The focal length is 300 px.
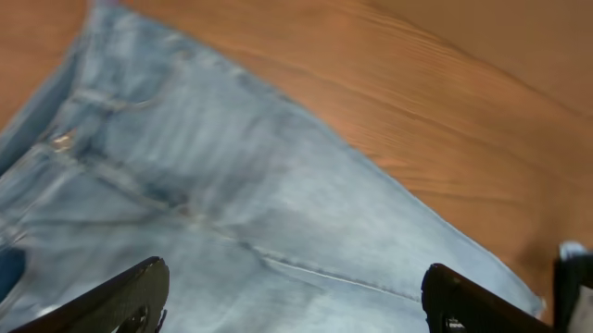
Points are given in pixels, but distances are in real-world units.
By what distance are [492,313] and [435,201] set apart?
0.522 metres

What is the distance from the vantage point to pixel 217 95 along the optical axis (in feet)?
1.362

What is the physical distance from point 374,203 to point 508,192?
325mm

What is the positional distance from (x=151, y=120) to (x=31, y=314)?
25.3cm

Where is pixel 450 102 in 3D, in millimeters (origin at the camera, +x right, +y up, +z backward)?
(291, 123, -567)

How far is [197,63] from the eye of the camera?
40.9cm

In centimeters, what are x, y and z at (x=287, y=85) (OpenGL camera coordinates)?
(-1.4, 12.3, -45.3)

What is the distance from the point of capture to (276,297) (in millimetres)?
429

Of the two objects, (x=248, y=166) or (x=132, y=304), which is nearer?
(x=132, y=304)

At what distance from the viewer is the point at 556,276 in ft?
2.109

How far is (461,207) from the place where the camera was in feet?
1.846

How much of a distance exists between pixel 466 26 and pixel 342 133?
296mm

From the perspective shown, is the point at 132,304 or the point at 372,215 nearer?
the point at 132,304

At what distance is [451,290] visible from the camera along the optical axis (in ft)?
0.258

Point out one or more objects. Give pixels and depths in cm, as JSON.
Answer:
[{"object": "denim", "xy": [240, 185], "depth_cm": 42.0}]

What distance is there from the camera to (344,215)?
47.4 cm

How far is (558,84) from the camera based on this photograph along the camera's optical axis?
624 millimetres

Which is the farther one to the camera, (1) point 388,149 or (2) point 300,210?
(1) point 388,149
